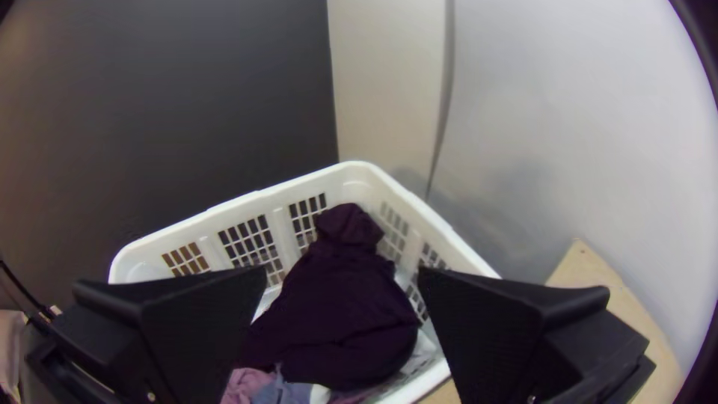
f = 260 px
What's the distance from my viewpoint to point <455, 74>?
The camera's distance to point <455, 74> comes out to 461 millimetres.
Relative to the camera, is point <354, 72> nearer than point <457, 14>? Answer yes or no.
no
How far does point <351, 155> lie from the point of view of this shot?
Measured from the camera, point <351, 155> is 1041 millimetres away.
